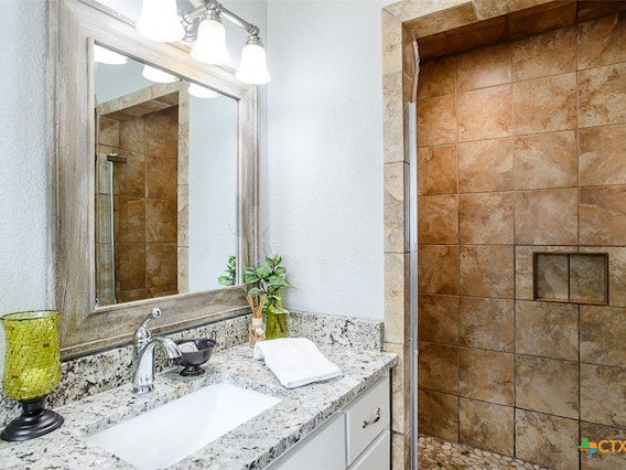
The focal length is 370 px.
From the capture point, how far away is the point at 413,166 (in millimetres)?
1390

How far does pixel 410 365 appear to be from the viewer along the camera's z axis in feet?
4.49

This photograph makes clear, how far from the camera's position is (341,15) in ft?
4.83

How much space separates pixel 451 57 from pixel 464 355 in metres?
1.85

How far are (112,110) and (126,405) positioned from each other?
2.72ft

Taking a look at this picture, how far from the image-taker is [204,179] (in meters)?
1.42

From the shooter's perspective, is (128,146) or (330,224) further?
(330,224)

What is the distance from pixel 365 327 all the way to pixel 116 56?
1.20 metres

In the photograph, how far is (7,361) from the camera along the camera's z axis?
815 millimetres

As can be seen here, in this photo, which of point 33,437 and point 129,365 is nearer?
point 33,437

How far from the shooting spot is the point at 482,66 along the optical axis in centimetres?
223

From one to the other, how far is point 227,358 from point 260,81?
3.31ft

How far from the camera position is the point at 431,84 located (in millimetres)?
2376

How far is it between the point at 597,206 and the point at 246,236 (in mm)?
1809

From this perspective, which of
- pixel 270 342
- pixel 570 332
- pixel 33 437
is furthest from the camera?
pixel 570 332

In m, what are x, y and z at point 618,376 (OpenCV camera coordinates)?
(1.55, 0.72, 1.86)

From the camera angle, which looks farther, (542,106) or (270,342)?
(542,106)

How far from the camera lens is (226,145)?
4.93ft

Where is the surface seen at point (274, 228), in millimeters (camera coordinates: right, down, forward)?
(-166, -26, 1638)

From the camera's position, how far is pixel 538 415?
6.73 ft

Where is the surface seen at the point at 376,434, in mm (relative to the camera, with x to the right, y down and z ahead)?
(209, 654, 1222)

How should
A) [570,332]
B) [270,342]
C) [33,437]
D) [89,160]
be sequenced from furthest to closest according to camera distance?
[570,332]
[270,342]
[89,160]
[33,437]

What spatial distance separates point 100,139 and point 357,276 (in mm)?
959
